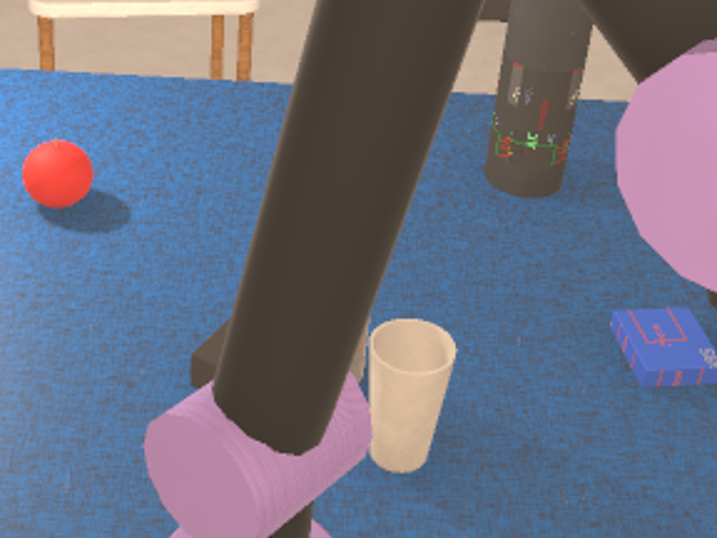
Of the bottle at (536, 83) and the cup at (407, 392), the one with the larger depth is the bottle.
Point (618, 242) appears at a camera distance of 52.5 inches.
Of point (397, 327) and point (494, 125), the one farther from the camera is point (494, 125).
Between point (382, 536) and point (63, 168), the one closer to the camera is point (382, 536).
